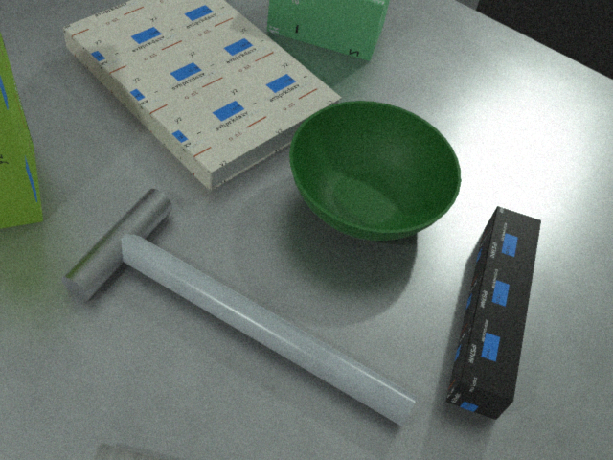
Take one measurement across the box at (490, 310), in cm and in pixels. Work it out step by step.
Actual size: about 4.9 cm
Edges: (466, 305), (525, 318)
Size in pixels = sqrt((525 - 466)^2 + (318 - 305)^2) = 60 px
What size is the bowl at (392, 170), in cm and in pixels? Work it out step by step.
Actual size: about 15.2 cm
Edges: (291, 170), (460, 170)
Size in pixels = 460 - 291 = 169 px
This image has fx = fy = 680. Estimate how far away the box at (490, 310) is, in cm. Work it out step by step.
Distance = focal length * actual size / size in pixels = 680 * 4.9 / 60 = 55.5 cm
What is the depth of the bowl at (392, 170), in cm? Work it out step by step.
Distance = focal length * actual size / size in pixels = 680 * 15.2 / 169 = 61.2 cm
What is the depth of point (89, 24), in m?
0.711
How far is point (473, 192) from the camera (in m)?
0.674
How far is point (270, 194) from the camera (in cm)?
64.1
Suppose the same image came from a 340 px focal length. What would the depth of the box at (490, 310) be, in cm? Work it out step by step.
Distance = focal length * actual size / size in pixels = 340 * 4.9 / 60 = 27.8 cm
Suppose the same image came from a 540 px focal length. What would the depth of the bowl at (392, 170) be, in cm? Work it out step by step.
Distance = focal length * actual size / size in pixels = 540 * 15.2 / 169 = 48.6 cm
